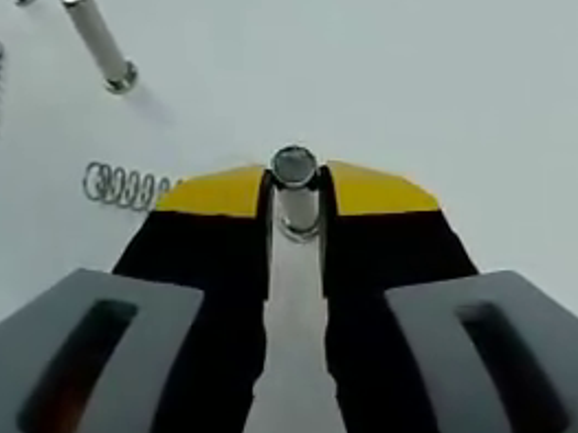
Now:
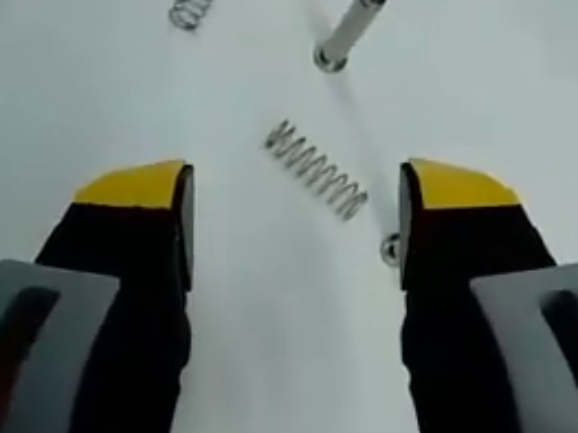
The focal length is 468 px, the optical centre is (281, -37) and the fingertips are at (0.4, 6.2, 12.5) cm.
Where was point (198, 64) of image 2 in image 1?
[8, 157]
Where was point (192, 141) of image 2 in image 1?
[35, 226]
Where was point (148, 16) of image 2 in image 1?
out of view
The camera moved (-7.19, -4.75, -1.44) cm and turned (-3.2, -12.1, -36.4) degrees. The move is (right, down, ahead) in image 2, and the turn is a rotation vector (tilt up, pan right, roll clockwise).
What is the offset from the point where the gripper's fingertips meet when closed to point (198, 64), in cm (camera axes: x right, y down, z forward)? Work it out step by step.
Same point in image 1: (8, 157)
Lens distortion: too large to triangulate
Depth by eye ~ 21.2 cm
Right of the camera = (x - centre x) * depth / focal length = (198 - 281) * 21.2 / 468 = -3.8 cm
Down from the camera = (y - centre y) * depth / focal length = (64 - (-37)) * 21.2 / 468 = 4.6 cm
From the fingertips = (right, down, depth) - fingertips = (-3.8, 4.6, 21.2) - (0.4, 6.2, 12.5) = (-4.2, -1.6, 8.7) cm
Between the fingers? no
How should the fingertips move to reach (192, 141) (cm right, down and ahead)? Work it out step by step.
Same point in image 1: (35, 226)
Lens distortion: too large to triangulate
Depth by eye ~ 18.7 cm
Right of the camera ~ -3.8 cm
Down from the camera ~ 7.6 cm
From the fingertips = (right, down, depth) - fingertips = (-3.8, 7.6, 18.7) - (0.4, 6.2, 12.5) = (-4.2, 1.4, 6.2) cm
Between the fingers? no
